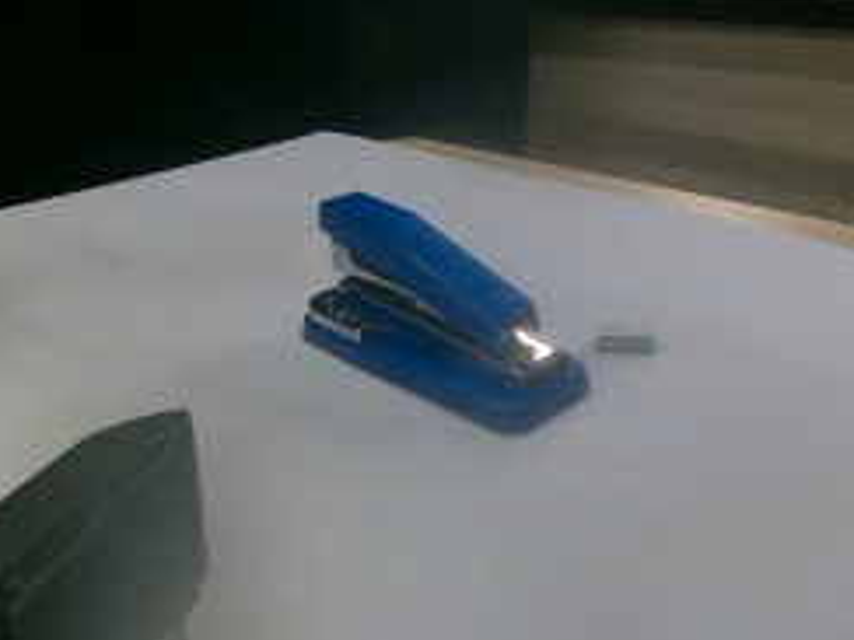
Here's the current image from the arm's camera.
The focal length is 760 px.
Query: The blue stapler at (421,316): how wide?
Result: 6 cm
